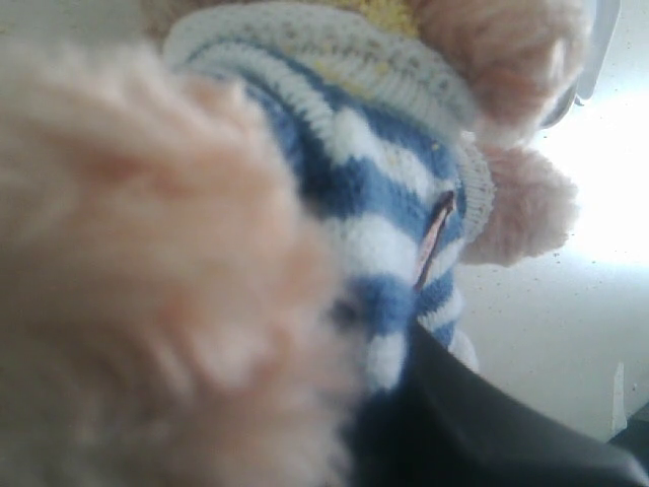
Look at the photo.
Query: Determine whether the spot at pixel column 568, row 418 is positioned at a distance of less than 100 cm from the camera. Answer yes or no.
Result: yes
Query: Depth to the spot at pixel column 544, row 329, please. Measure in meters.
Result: ~0.416 m
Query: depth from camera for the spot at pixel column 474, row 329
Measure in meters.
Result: ~0.361 m
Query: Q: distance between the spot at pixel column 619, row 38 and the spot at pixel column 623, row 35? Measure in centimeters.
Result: ~1.4 cm
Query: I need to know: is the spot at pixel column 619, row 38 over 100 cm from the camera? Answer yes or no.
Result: no
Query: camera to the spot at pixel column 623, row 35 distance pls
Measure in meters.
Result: ~0.573 m
